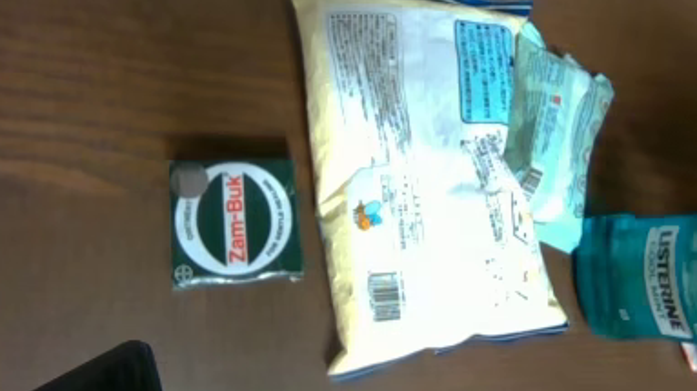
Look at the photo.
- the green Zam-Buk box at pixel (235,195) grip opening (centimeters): 5.8
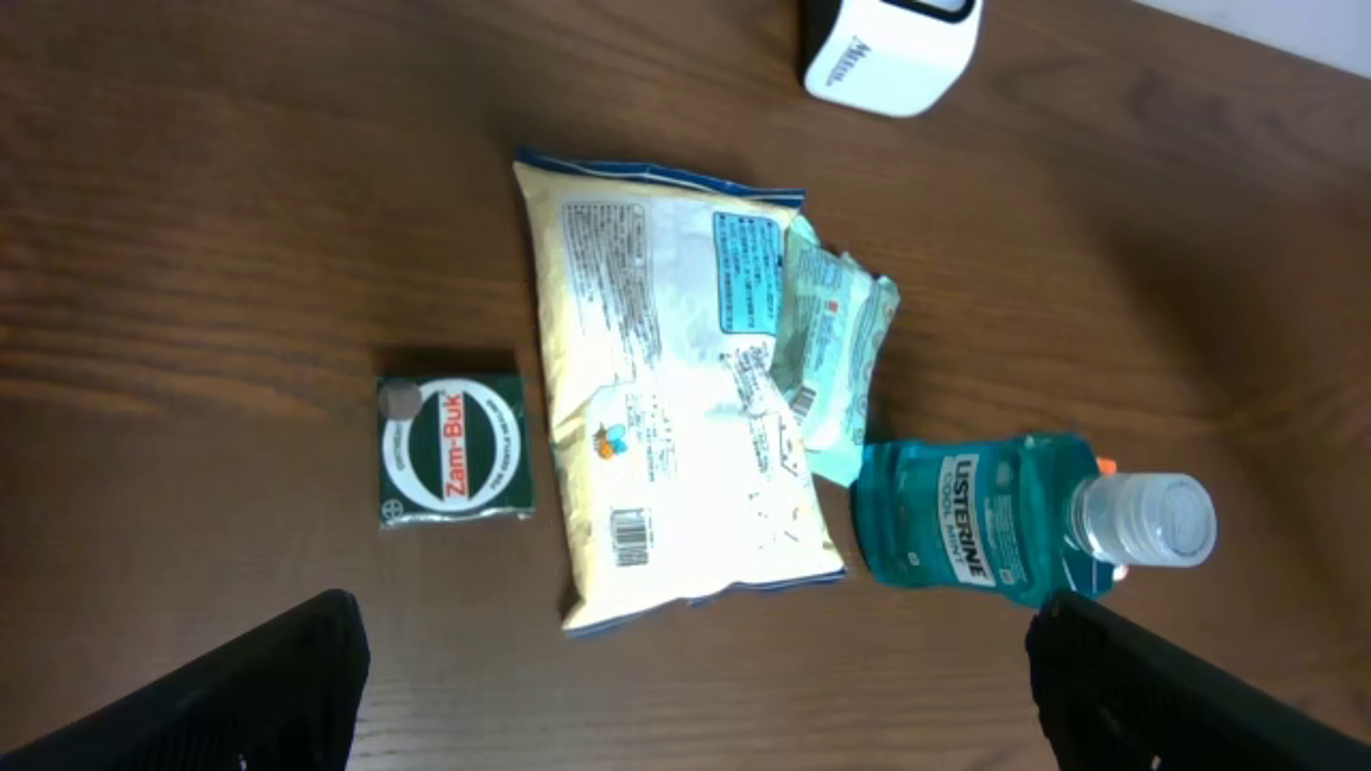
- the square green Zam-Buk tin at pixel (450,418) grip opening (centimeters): 5.9
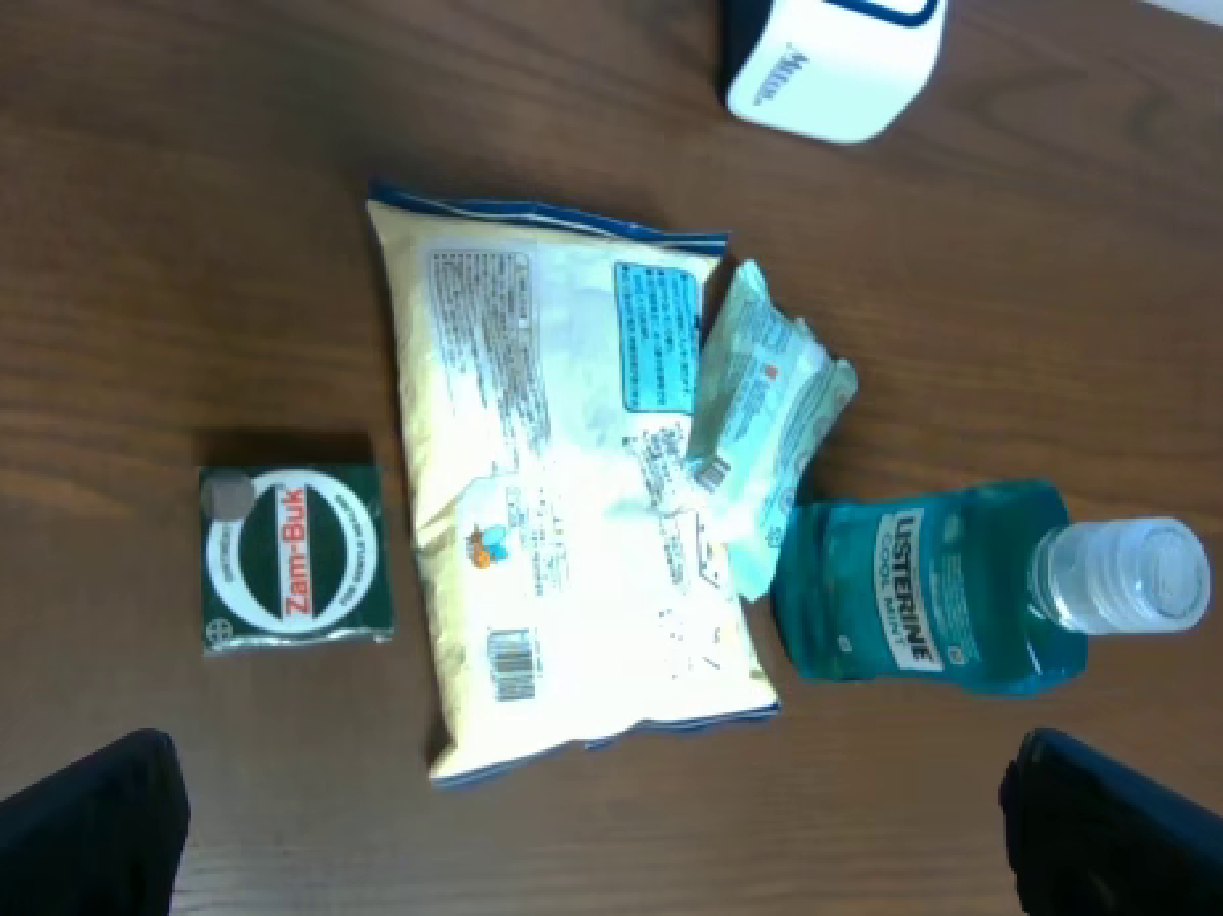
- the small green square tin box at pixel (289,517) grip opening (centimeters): 6.0
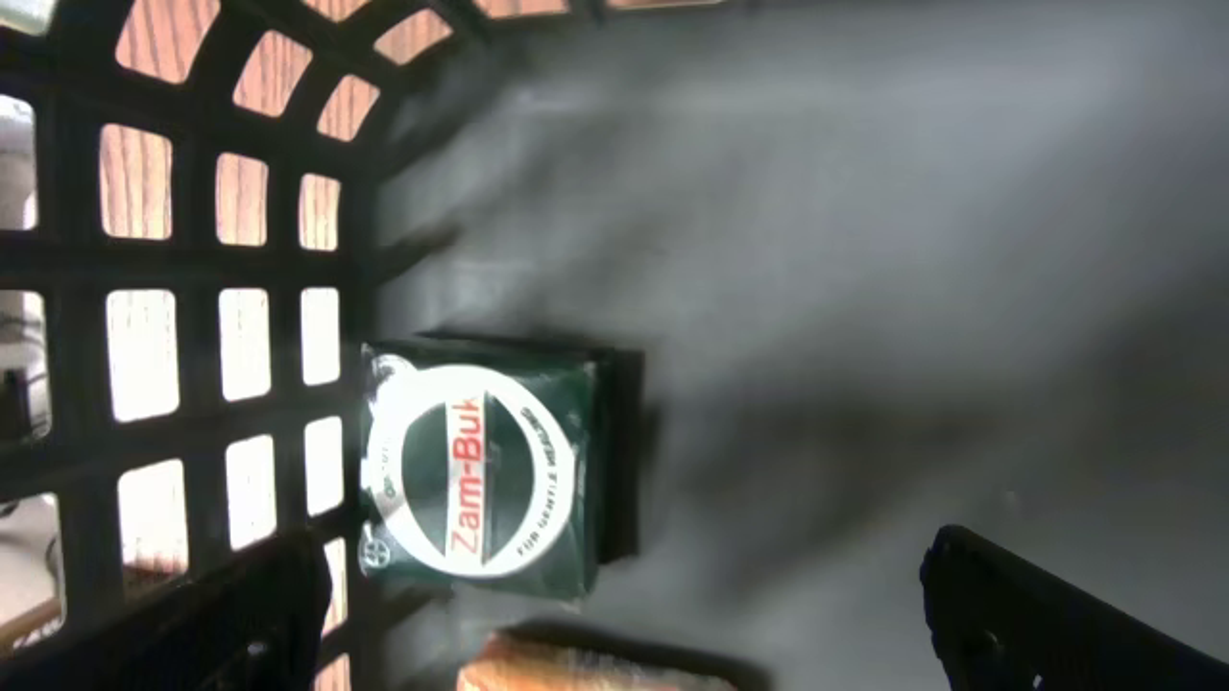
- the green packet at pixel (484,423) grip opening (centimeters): 6.3
